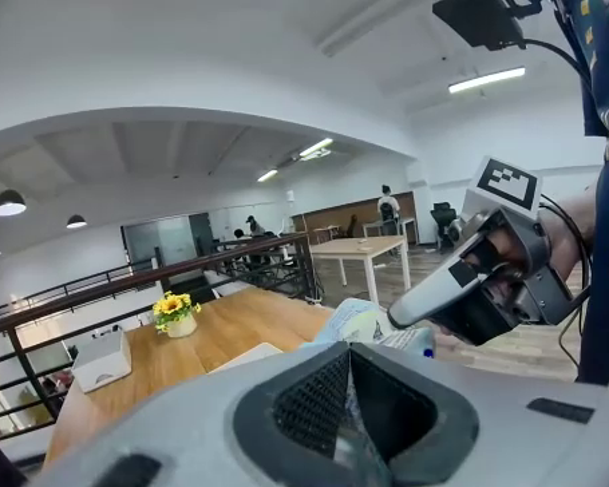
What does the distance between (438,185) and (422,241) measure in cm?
136.7

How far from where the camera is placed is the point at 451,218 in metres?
2.99

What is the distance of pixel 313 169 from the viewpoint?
6.08 meters

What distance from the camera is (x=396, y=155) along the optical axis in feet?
11.72

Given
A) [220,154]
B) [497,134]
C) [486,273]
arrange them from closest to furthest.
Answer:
1. [486,273]
2. [497,134]
3. [220,154]

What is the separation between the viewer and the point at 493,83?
2077 millimetres

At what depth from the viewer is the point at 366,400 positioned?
3.30 inches

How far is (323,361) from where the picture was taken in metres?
0.08

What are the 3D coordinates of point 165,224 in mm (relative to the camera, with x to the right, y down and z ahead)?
(-4096, -558, 5560)

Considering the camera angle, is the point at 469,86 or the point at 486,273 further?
the point at 469,86

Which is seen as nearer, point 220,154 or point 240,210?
point 220,154

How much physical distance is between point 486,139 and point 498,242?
4.47 meters

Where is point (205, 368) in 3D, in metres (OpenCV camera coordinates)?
(-0.307, 0.364, 0.534)

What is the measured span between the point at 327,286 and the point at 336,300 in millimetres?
613

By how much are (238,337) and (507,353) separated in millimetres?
1647

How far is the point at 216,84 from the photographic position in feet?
4.85

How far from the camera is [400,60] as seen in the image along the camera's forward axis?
228.4cm
